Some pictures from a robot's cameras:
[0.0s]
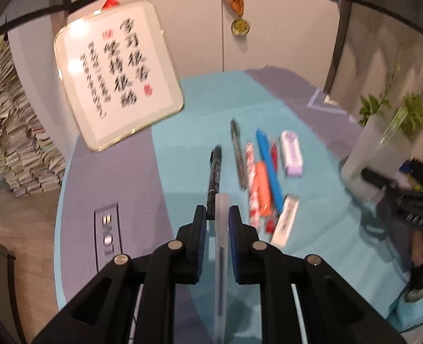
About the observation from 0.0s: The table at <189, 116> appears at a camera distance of 11.6 inches.
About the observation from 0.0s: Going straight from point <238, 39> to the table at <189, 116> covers 17.0 inches.
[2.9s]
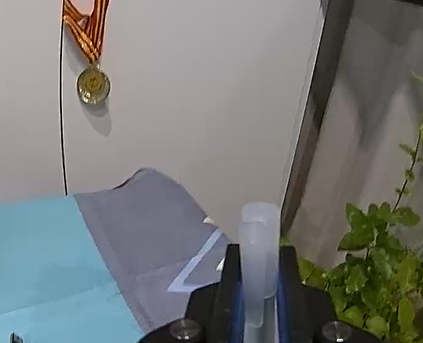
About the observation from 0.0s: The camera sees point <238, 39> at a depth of 19.3 inches.
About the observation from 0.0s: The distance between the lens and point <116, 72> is 8.9 inches.
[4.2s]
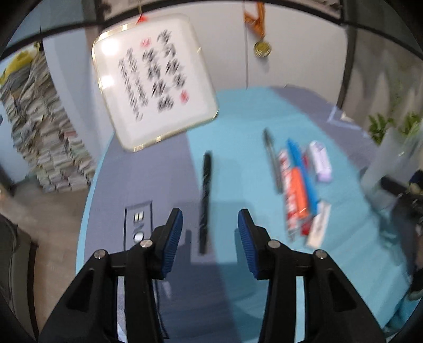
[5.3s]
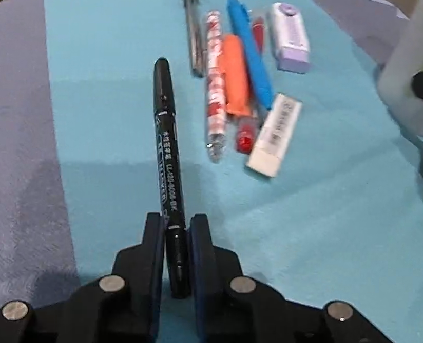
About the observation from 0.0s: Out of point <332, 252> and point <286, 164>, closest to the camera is point <332, 252>.
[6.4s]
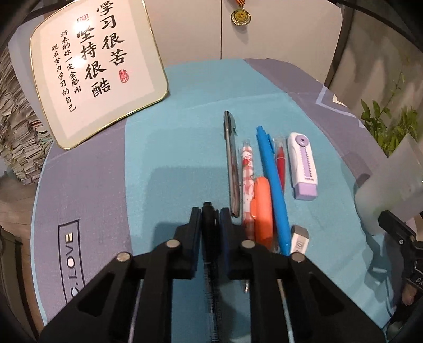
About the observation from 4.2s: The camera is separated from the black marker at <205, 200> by 7.3 inches.
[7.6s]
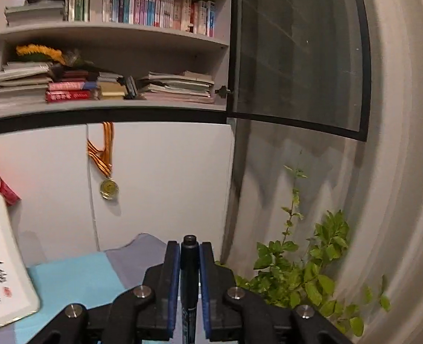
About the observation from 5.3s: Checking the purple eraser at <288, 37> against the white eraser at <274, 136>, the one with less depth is the white eraser.
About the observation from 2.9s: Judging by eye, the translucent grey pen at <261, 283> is 4.5 inches from the camera.
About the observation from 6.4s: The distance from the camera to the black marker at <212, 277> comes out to 3.8 inches.
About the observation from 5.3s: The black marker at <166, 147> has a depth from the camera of 5.6 inches.
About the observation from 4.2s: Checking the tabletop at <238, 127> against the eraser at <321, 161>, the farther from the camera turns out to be the tabletop.
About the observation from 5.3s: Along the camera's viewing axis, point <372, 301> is 5.2 inches out.
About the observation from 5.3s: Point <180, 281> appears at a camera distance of 4.6 inches.
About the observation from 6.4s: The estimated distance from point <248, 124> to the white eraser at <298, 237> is 5.4 inches.
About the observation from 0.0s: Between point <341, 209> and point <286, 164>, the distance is 3.7 inches.
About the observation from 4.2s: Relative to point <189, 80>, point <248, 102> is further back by 3.4 inches.
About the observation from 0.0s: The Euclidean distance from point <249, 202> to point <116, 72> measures 10.9 inches.
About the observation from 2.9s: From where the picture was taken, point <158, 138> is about 28.9 inches away.
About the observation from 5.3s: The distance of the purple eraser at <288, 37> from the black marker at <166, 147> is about 5.1 inches.
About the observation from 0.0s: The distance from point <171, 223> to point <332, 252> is 7.1 inches.
